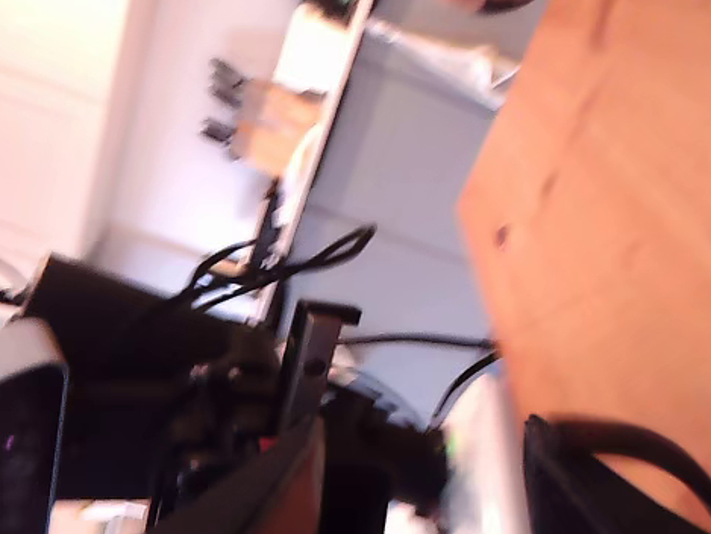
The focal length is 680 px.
For this image, determine the depth of the surface at <576, 298>. Report lengths in m. Roughly is fine.
0.4 m
Pick the nearer of the surface at <152, 358> and the surface at <65, 32>.
The surface at <152, 358>
Tell me which of the surface at <237, 211> and the surface at <391, 264> sits nearer to the lens.
The surface at <391, 264>
